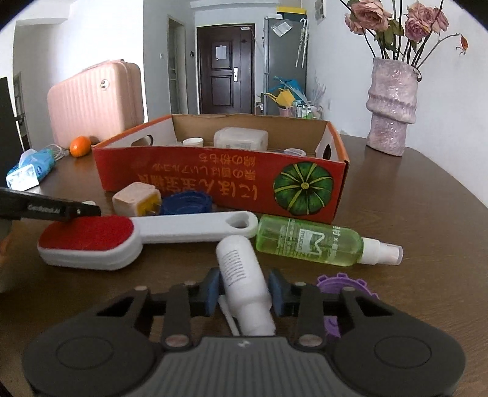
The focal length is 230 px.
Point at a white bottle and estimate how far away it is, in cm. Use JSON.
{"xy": [239, 266], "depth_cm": 13.3}
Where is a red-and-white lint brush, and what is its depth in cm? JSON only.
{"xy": [88, 241], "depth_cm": 16.4}
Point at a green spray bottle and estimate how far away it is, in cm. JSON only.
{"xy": [308, 241], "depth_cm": 17.1}
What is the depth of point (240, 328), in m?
0.120
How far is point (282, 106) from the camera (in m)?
2.383
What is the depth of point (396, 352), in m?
0.044
